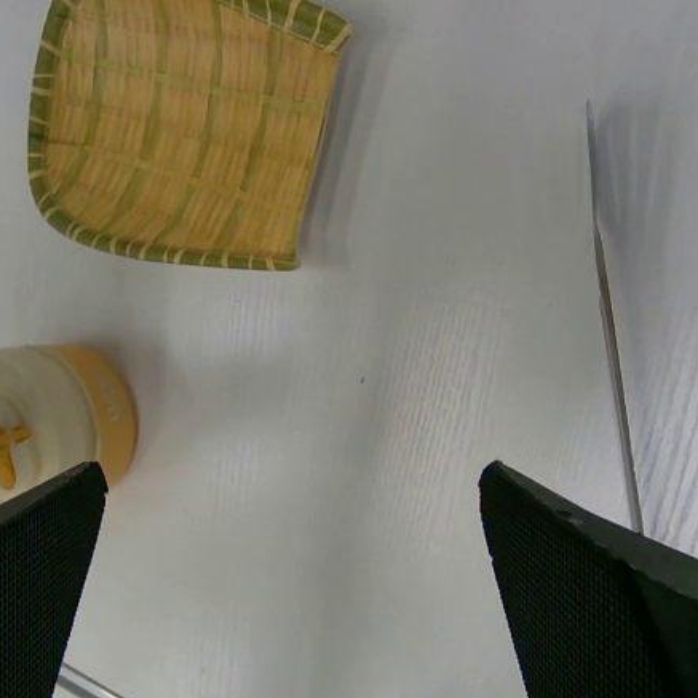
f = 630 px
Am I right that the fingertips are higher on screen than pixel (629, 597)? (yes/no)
Yes

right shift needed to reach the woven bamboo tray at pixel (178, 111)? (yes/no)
No

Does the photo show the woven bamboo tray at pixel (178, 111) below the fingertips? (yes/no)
No

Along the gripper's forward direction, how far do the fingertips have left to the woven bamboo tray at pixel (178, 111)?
Approx. 30 centimetres

